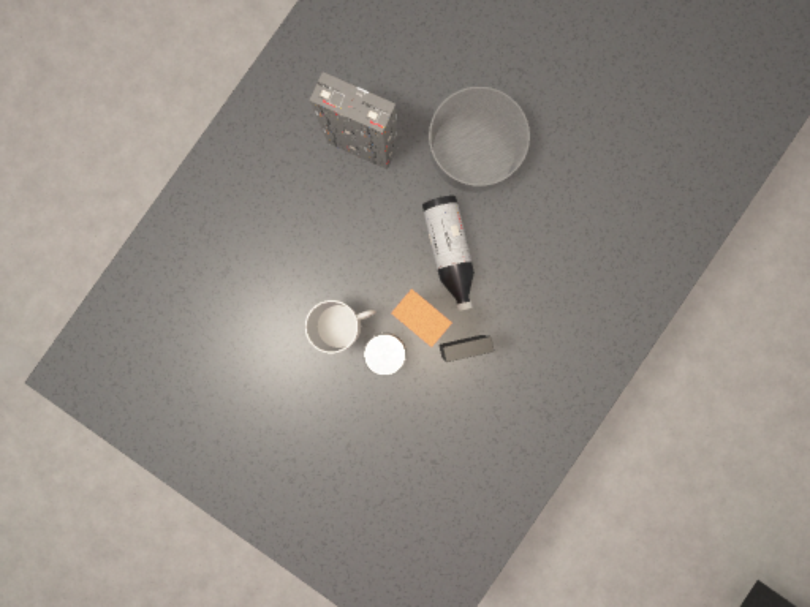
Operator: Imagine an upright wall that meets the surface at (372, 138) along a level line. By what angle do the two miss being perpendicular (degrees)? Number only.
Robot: 90
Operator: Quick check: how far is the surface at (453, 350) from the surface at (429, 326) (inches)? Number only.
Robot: 5
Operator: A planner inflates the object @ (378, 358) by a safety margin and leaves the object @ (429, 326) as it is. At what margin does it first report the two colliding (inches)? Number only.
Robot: 1
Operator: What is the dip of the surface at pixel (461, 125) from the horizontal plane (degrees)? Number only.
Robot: 0
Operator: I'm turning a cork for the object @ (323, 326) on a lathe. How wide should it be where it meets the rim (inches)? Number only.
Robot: 4
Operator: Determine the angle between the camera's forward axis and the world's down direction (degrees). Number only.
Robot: 2
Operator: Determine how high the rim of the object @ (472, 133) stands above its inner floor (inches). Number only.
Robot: 3
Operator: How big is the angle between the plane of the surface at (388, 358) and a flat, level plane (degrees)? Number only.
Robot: 0
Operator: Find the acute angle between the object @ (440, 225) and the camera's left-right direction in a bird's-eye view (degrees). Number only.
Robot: 77
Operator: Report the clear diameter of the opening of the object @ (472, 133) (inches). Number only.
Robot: 7
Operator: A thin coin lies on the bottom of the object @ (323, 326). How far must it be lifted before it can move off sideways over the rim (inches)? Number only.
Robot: 4
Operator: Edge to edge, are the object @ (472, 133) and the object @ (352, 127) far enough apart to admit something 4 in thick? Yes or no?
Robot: no
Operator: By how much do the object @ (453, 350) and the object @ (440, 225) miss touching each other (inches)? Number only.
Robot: 2
